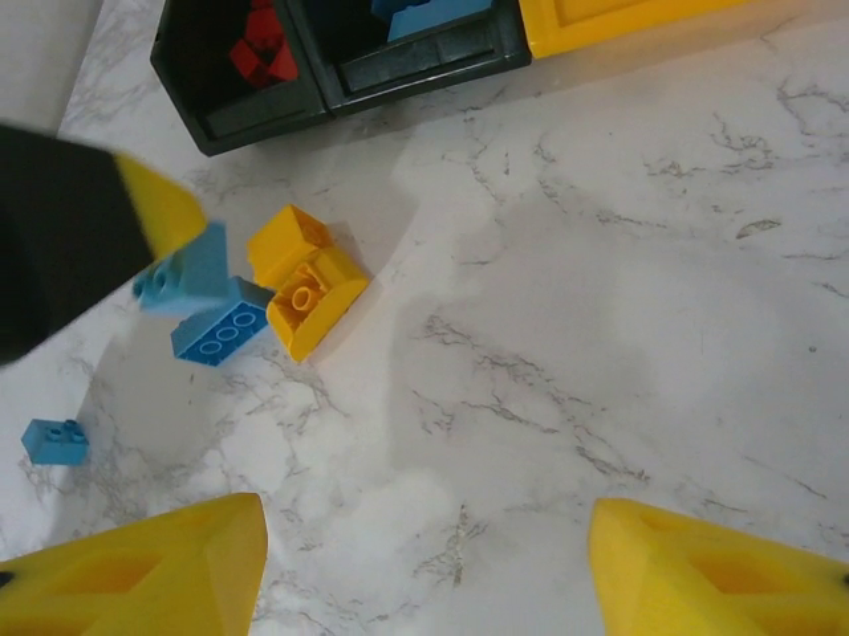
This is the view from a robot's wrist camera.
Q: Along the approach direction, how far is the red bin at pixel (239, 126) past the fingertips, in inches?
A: 11.7
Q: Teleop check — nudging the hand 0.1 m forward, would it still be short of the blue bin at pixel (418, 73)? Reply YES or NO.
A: YES.
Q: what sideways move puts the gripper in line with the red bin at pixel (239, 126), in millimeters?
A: 127 to the left
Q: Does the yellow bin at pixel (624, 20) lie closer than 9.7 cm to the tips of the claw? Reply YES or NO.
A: NO.
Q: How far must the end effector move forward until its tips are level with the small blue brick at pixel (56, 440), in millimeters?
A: 238
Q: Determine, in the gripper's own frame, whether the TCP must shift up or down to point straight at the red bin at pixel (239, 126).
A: up
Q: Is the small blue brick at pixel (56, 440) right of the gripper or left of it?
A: left
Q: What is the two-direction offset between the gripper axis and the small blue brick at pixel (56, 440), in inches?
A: 10.8 to the left; 6.6 down
